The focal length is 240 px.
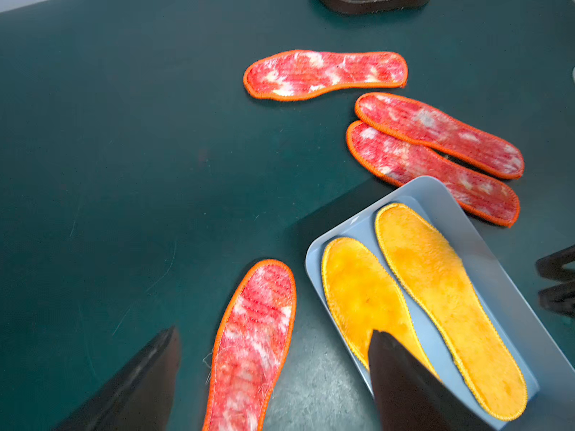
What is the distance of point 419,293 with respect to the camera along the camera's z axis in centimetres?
27.6

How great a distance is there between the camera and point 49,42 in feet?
0.978

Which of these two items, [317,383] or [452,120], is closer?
[317,383]

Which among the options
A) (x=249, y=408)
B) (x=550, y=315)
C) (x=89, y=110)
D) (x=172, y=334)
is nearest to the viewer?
(x=172, y=334)

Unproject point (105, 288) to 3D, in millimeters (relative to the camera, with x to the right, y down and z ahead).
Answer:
(-191, 71, 245)

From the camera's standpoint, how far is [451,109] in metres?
0.362

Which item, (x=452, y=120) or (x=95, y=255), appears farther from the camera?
(x=452, y=120)

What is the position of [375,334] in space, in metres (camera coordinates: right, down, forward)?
(0.033, 0.042, 0.094)

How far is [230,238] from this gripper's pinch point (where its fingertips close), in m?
0.190

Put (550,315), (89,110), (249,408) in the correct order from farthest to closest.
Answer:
(550,315) → (89,110) → (249,408)

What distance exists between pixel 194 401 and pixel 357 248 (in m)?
0.222

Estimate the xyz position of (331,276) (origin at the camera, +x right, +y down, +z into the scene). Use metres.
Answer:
(0.047, 0.062, 0.270)

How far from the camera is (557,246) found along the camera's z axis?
33.1cm

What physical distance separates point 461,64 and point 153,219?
49.3 centimetres

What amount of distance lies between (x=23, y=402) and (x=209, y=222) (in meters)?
0.227

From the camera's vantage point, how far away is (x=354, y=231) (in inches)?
11.61

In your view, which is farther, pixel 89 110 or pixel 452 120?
pixel 452 120

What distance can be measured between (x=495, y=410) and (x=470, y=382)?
3.1cm

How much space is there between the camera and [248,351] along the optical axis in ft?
0.804

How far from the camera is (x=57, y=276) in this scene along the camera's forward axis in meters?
0.241

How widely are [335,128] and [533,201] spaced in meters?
0.283

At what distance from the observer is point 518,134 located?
367 millimetres

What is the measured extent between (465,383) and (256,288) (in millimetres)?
240

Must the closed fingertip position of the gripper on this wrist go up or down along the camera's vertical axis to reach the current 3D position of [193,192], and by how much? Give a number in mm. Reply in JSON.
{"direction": "up", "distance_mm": 74}

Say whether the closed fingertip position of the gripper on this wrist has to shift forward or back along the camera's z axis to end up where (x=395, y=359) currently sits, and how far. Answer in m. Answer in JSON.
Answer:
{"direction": "back", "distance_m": 0.018}

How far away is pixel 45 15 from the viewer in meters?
0.307

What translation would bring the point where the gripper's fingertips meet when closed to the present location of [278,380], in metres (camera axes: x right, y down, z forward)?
(-0.005, 0.109, 0.153)
